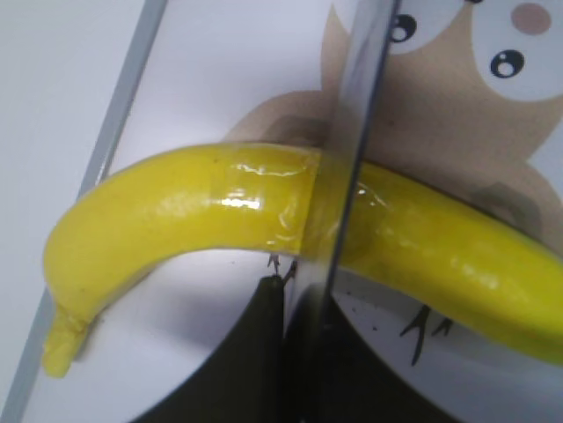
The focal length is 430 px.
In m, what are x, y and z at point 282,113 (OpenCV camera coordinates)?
(0.000, -0.029, 0.153)

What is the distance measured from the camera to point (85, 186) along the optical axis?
0.16 m

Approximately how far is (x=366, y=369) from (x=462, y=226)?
0.06 m

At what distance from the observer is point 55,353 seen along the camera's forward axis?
150 mm

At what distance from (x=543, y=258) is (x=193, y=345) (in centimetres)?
11.8

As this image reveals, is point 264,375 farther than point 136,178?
No

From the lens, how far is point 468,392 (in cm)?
15.5

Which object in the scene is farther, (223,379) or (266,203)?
(266,203)

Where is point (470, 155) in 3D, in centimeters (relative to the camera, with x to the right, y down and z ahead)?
(6.5, -1.4, 15.1)

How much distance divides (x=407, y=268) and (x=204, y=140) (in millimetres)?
81

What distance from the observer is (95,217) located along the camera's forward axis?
12.7 centimetres

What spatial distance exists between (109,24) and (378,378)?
5.76 inches

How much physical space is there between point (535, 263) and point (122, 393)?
5.71 inches

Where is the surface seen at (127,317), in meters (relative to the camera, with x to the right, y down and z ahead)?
(-0.056, 0.044, 0.158)

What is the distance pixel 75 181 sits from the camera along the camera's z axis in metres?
0.16

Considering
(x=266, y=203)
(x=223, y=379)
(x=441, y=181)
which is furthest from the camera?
(x=441, y=181)

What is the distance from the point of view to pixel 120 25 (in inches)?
6.11

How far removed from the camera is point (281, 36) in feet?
0.50

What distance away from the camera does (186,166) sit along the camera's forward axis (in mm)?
125

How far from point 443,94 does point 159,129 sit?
0.329 ft

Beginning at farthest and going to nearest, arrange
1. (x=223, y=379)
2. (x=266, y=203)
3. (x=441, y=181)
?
1. (x=441, y=181)
2. (x=266, y=203)
3. (x=223, y=379)

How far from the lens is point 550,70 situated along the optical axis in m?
0.15

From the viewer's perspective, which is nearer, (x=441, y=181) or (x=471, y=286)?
(x=471, y=286)
